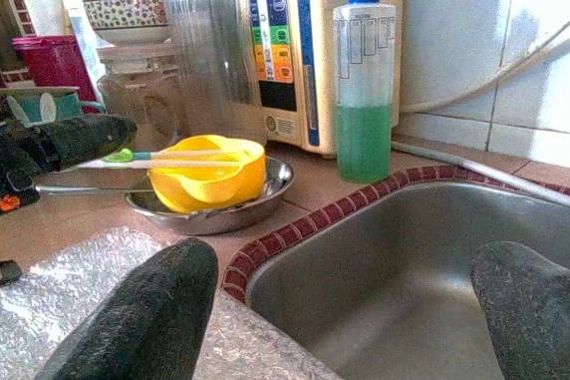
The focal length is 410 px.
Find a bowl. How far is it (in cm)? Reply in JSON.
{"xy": [125, 22], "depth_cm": 46.1}
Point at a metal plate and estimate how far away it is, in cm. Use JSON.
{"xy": [209, 221], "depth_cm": 34.4}
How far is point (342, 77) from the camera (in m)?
0.405
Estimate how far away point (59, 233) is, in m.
0.383
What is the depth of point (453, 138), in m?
0.541
